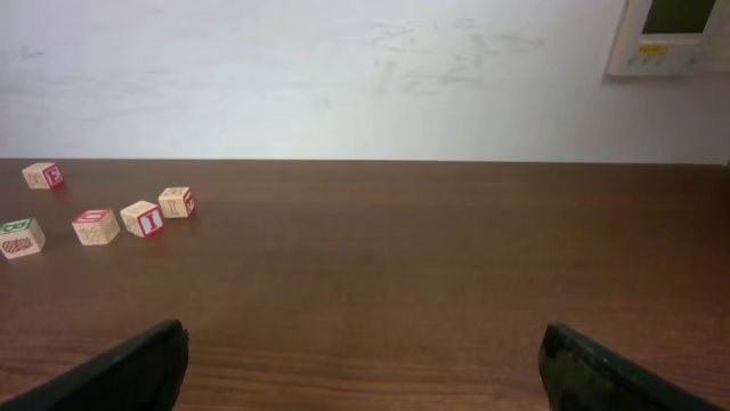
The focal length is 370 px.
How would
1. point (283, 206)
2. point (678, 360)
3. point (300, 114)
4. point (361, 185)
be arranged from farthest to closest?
point (300, 114), point (361, 185), point (283, 206), point (678, 360)

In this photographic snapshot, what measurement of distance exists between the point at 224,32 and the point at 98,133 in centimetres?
29.3

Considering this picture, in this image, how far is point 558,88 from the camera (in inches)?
21.96

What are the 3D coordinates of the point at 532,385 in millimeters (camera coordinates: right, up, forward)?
(125, -133, 269)

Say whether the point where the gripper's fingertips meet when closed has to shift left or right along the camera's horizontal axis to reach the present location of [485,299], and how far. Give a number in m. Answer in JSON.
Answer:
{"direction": "right", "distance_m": 0.115}

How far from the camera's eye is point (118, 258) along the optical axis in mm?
402

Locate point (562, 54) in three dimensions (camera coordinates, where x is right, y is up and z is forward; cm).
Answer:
(29.2, 21.8, 53.3)

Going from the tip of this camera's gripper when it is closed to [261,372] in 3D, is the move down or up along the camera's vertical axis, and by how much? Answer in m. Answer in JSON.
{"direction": "down", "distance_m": 0.093}

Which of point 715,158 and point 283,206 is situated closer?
point 283,206

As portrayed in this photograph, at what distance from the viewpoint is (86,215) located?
42.4cm

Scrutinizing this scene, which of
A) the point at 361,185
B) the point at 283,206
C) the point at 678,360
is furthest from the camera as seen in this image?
the point at 361,185

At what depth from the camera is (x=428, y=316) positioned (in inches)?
12.92

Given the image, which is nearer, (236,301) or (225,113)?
(236,301)

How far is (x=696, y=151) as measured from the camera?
0.598 m

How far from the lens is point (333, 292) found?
35.5cm

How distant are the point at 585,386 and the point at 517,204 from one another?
45.4 centimetres

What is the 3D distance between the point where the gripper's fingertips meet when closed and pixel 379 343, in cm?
22.4

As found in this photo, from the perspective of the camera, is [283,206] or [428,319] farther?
[283,206]

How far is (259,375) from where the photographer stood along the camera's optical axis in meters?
0.278

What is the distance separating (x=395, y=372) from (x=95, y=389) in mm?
247

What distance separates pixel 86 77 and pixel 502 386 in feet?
2.314

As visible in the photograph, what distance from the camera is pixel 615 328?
31.4 centimetres

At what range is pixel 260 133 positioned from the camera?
0.617 meters

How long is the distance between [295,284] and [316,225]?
108mm

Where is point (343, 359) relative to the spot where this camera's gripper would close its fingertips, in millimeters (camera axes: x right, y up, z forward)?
(-14, -87, 196)

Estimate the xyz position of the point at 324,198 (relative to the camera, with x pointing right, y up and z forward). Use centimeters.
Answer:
(-5.2, 0.9, 51.7)

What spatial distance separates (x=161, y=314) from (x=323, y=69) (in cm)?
39.9
